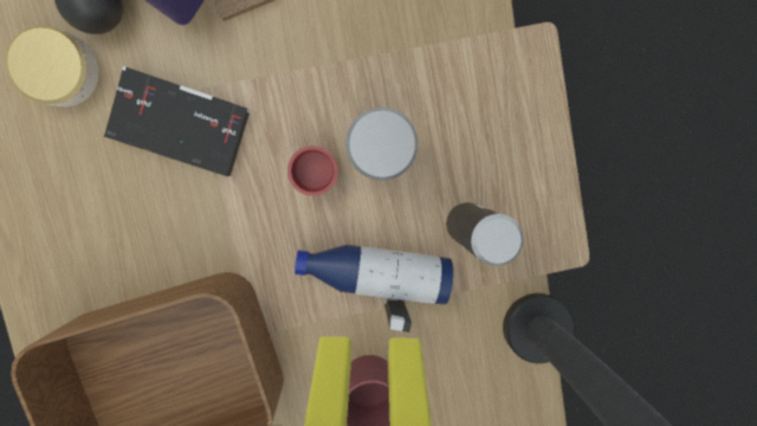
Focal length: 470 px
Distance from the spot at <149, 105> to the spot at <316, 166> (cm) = 20
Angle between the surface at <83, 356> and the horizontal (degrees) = 0
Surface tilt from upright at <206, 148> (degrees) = 90
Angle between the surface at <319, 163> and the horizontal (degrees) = 0
